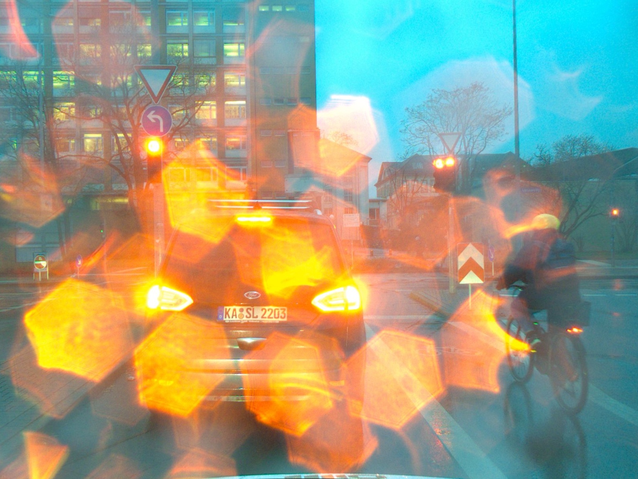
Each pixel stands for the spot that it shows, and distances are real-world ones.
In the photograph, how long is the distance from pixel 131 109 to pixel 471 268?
7.18 m

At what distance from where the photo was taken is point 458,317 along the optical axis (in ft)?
40.9

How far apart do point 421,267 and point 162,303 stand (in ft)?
27.7

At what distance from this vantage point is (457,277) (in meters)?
12.6

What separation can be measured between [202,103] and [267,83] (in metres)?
1.35

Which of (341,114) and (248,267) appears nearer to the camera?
(248,267)

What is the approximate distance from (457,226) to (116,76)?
713cm

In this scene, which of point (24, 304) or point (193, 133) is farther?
point (24, 304)

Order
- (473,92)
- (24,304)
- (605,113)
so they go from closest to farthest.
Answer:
(605,113), (473,92), (24,304)

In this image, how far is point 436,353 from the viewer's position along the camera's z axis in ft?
40.9

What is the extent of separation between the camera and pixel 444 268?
12.7 metres

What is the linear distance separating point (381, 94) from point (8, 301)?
19.8 meters

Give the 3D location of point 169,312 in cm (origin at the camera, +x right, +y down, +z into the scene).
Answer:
(-109, 51, 465)

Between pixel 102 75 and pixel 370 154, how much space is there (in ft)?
21.9

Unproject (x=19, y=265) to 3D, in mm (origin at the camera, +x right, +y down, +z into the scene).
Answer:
(-12982, 1075, 27606)

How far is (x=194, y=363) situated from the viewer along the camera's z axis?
4599 mm

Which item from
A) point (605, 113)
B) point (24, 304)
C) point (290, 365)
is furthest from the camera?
point (24, 304)

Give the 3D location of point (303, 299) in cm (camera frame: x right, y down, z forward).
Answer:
(-12, 43, 475)

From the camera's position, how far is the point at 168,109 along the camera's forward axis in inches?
491

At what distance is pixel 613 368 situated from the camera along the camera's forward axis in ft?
17.9

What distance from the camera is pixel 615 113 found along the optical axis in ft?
38.6

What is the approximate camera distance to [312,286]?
15.7 ft

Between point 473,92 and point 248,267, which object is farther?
point 473,92
